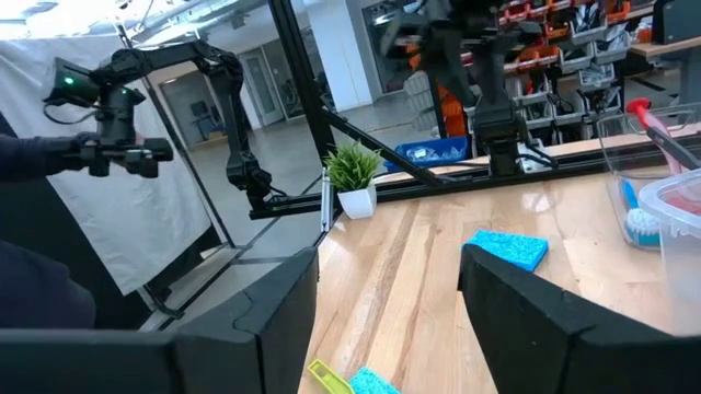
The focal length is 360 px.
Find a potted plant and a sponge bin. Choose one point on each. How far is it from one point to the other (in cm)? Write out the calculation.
Potted plant: pixel (352, 164), depth ≈ 71.4 cm
Sponge bin: pixel (627, 138), depth ≈ 68.3 cm
Offset in the image plane ≈ 53.8 cm
Depth offset = 71.4 - 68.3 = 3.1 cm
Distance = √(offset in the image plane² + depth offset²) = √(53.8² + 3.1²) = 53.9 cm
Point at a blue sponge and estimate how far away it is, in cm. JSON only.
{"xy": [521, 250], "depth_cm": 48.3}
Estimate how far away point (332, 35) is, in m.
5.474
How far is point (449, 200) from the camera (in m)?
0.717
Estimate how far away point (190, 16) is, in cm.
486.8
